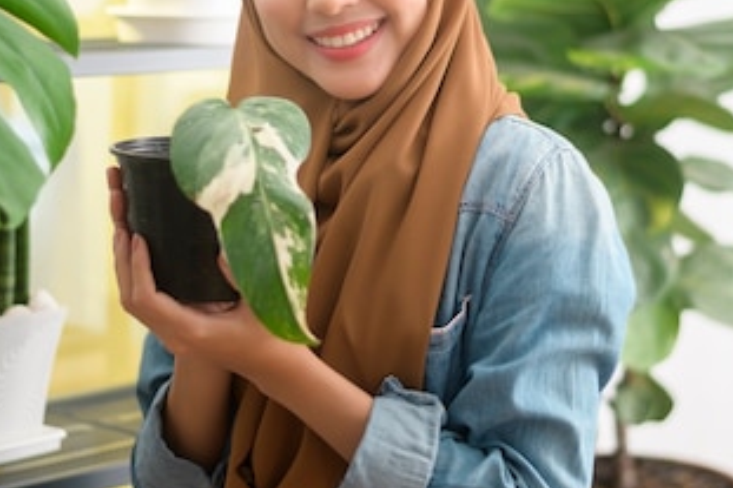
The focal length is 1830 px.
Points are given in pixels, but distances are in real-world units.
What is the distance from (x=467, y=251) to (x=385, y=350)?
0.31 ft

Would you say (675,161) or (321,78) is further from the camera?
(675,161)

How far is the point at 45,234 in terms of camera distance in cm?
206

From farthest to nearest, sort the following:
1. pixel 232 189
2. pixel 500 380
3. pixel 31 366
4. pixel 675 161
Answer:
pixel 675 161, pixel 31 366, pixel 500 380, pixel 232 189

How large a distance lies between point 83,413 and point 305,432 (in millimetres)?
767

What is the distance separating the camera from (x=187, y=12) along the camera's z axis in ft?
6.16

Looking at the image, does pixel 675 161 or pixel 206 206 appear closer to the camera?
pixel 206 206

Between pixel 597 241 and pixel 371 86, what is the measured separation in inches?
7.9

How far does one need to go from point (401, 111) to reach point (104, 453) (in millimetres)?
690

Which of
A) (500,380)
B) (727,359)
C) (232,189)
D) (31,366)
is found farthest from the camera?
(727,359)

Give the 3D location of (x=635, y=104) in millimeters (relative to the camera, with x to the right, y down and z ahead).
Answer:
(344, -178, 2331)

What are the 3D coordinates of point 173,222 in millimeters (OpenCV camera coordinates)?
(-124, -14, 1180)

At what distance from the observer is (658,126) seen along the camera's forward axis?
2.33 m

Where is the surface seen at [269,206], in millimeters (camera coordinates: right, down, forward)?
(-57, -22, 1072)

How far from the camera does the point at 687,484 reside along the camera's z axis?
2513mm

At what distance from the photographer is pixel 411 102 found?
4.44 ft

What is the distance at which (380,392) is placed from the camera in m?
1.30

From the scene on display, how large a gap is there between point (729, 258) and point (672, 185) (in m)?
0.18

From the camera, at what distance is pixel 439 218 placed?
131cm

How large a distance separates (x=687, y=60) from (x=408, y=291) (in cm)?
102

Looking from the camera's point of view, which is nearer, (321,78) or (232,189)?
(232,189)

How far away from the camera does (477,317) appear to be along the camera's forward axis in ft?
4.36

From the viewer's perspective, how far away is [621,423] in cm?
244
